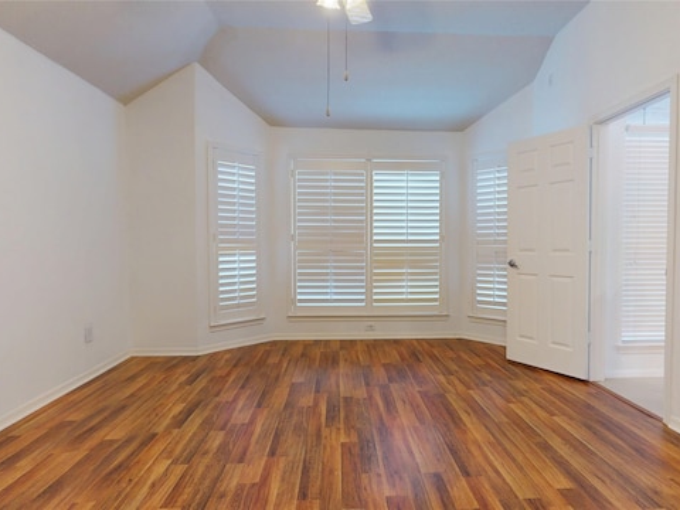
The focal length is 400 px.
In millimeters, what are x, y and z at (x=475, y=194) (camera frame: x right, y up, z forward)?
(1583, 700, 4581)

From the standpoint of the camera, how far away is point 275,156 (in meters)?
4.79

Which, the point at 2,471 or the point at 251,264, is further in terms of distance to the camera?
the point at 251,264

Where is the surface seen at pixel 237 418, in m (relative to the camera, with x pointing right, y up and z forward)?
(-0.65, -1.05, 2.62)

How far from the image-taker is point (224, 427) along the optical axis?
250 centimetres

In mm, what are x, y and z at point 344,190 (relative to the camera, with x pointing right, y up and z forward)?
(72, 760, 4752)

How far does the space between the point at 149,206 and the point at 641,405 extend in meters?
4.40

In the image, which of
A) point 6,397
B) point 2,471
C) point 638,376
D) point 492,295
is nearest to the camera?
point 2,471

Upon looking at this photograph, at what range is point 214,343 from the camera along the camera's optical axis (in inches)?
166

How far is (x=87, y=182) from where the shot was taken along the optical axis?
11.5ft

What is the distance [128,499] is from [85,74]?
3123 millimetres

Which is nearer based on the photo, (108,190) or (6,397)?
(6,397)

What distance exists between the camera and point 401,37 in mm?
3576

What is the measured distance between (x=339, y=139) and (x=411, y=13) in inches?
67.5

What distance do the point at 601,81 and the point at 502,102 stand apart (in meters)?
1.34

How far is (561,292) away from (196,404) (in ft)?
9.77

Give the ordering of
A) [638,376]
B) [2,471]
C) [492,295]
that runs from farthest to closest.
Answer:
1. [492,295]
2. [638,376]
3. [2,471]

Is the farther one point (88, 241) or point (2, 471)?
point (88, 241)

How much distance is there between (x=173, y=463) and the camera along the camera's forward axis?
2.10 metres

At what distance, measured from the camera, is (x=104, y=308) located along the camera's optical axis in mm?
3706

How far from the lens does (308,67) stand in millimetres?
3901

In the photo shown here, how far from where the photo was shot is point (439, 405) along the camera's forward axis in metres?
2.74

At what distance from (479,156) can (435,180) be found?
1.84 feet
